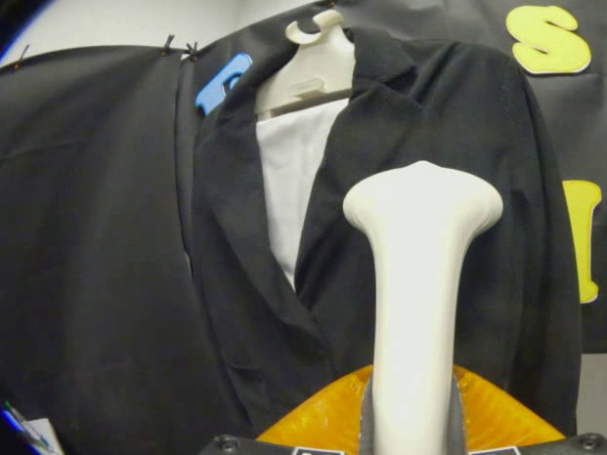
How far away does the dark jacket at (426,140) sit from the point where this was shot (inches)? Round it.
~9 in.
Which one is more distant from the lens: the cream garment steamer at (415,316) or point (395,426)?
The cream garment steamer at (415,316).
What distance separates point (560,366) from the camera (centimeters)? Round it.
~16 cm.
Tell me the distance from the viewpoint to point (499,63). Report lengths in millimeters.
~204 mm.
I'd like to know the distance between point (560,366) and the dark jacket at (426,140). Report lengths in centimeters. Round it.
~24 cm.
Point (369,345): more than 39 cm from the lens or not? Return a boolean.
False
